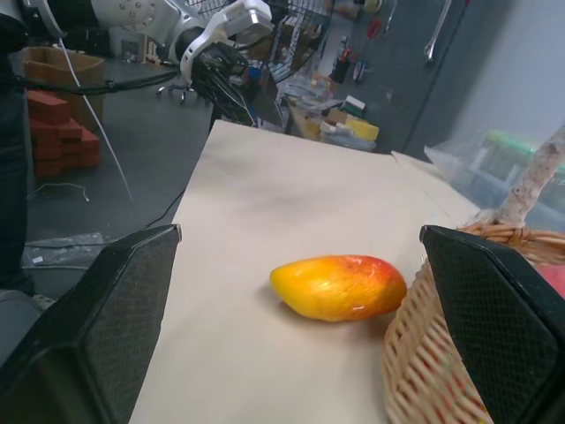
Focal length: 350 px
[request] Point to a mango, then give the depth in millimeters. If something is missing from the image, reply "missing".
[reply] (339, 285), 257 millimetres
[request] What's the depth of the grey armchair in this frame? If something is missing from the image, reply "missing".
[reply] missing
